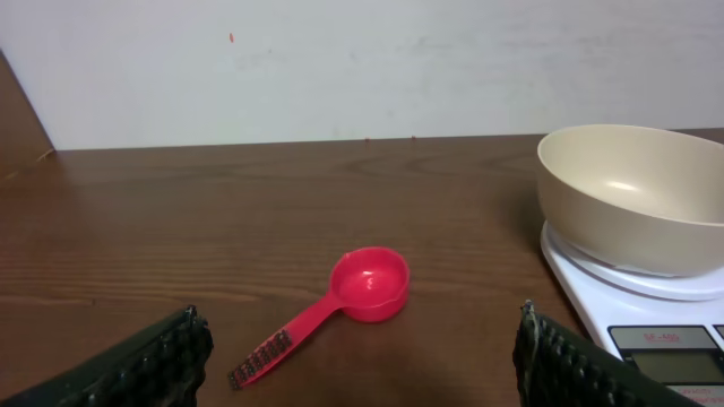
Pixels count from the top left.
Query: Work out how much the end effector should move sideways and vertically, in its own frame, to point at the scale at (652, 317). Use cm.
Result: right 20.5 cm; down 11.4 cm
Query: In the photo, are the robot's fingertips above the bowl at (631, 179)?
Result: no
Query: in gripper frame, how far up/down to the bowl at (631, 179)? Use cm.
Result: down 6.3 cm
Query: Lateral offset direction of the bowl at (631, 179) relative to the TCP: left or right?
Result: right
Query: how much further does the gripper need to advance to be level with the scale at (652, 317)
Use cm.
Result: 12.7 cm
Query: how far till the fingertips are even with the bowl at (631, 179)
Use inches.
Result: 10.2 in
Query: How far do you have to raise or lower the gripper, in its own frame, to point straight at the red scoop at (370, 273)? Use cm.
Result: down 12.3 cm
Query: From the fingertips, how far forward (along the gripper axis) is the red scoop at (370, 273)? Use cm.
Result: 19.1 cm
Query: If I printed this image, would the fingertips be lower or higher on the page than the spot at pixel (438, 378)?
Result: higher
